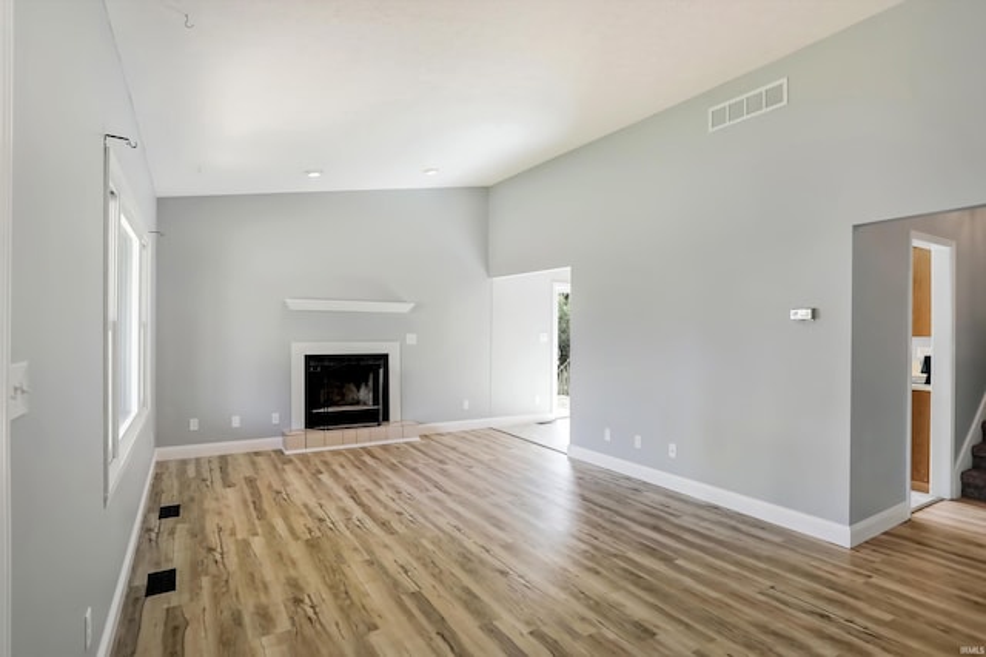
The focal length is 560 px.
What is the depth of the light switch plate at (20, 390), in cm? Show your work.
Opposite edges: (18, 361), (18, 417)
Actual size ~ 12.5 cm
Size in pixels = 417 - 361 = 56 px
Distance from the camera = focal length * actual size / size in pixels = 560 * 12.5 / 56 = 125.0 cm
